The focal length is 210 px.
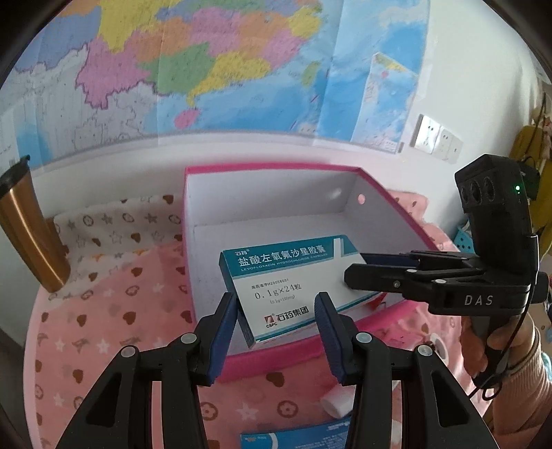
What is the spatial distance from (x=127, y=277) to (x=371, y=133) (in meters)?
0.467

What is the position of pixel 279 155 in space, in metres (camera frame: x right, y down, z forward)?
(0.004, -0.140, 0.322)

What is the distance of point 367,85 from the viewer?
10.16 inches

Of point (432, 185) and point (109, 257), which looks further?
point (432, 185)

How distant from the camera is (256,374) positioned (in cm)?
17.6

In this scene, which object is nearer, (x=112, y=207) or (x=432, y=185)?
(x=112, y=207)

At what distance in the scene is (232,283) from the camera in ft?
0.417

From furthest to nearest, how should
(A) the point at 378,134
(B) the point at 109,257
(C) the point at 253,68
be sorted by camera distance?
1. (A) the point at 378,134
2. (B) the point at 109,257
3. (C) the point at 253,68

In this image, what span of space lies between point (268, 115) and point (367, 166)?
22.8 cm

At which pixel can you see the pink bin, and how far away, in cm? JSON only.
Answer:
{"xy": [276, 349], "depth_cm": 11.7}

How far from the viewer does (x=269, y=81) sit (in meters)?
0.231

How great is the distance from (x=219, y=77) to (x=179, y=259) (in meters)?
0.258

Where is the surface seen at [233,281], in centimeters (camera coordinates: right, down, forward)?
(-2.7, 2.3, 12.6)

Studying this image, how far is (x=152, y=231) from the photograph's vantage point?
0.303m

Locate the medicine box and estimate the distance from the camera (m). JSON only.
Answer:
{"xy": [293, 286], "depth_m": 0.135}

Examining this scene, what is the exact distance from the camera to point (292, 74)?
23.0cm

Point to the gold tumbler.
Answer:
[24, 227]

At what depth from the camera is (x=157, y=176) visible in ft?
0.911

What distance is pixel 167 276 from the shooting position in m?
0.256

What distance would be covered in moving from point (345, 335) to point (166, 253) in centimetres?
27.9
